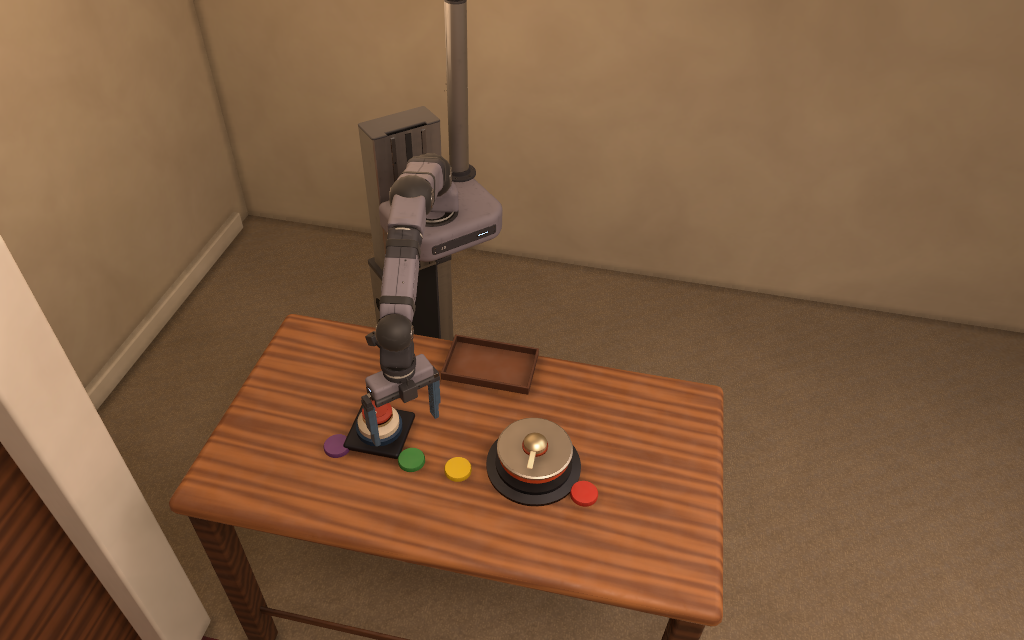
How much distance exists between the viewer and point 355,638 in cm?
210.8

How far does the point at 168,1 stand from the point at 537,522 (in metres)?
2.378

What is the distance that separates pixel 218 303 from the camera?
310.5 centimetres

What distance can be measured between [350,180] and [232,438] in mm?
1842

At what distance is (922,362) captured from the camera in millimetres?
2971

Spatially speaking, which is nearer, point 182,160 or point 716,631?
point 716,631

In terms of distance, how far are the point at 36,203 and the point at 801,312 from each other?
284.4cm

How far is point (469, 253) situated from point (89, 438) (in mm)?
2090

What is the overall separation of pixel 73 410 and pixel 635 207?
2239 mm

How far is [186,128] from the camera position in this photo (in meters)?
2.972

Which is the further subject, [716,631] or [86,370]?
[86,370]

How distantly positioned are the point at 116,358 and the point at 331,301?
828 mm

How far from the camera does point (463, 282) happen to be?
324.8cm

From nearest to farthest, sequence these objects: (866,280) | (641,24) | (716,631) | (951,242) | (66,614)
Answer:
(66,614)
(716,631)
(641,24)
(951,242)
(866,280)

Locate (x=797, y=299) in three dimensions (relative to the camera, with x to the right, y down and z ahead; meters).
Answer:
(1.235, -0.089, 3.229)

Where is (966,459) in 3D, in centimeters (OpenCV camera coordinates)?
(160.0, 49.1, 262.7)

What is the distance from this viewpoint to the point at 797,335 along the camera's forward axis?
3.064 metres

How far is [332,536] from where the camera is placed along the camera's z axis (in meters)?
1.523

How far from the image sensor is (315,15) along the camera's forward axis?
2817mm

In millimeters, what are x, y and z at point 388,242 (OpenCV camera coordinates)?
(-236, -148, 1426)

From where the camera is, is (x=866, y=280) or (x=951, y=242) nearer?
(x=951, y=242)

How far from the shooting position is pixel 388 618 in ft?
7.062

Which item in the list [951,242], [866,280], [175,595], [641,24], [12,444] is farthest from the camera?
[866,280]
